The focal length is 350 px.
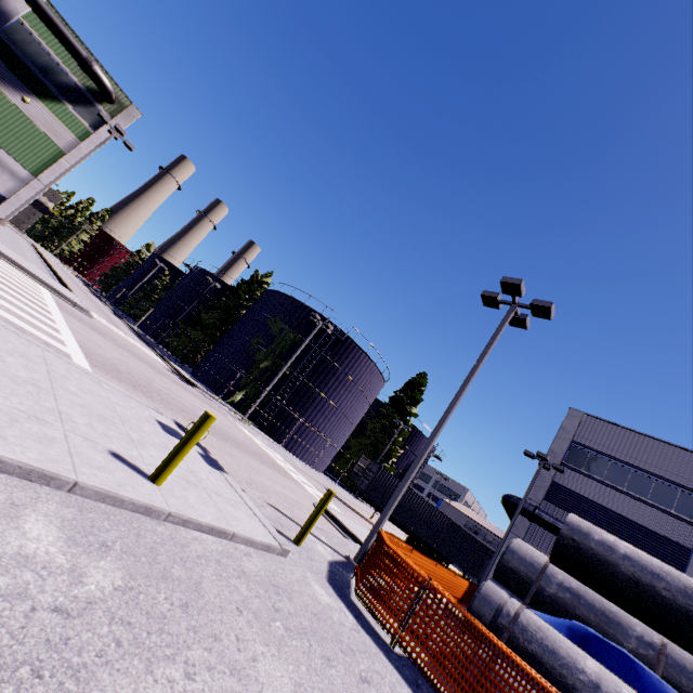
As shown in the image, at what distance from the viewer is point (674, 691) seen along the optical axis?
7.31 m

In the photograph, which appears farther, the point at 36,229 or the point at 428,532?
the point at 36,229

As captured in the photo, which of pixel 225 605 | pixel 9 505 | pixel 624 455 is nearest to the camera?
pixel 9 505

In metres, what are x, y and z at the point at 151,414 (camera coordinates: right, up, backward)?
(-4.75, -1.65, -8.43)

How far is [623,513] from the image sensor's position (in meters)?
21.1

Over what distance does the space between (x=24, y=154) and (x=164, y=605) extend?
36.5m

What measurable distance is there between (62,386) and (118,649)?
197 inches

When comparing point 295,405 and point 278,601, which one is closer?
point 278,601

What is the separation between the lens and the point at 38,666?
1.99 m

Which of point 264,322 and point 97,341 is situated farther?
point 264,322

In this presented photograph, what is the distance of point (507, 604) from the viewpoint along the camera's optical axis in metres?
6.96

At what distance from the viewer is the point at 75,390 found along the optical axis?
6.20 meters

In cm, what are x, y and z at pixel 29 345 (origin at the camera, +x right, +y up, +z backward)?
(-612, 1, -670)

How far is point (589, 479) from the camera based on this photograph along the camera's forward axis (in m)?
22.8

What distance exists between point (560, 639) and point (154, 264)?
242 feet

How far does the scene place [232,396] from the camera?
31.8 metres

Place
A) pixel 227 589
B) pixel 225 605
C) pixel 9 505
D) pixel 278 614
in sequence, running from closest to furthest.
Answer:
pixel 9 505 < pixel 225 605 < pixel 227 589 < pixel 278 614

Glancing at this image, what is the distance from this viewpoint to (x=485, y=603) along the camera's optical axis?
1106 cm

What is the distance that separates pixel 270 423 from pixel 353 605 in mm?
26130

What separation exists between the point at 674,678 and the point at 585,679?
660cm

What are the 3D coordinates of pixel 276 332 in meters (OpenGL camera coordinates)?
(-6.85, 1.33, -33.97)

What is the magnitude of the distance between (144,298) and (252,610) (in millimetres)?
66061

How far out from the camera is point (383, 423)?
43.9 meters
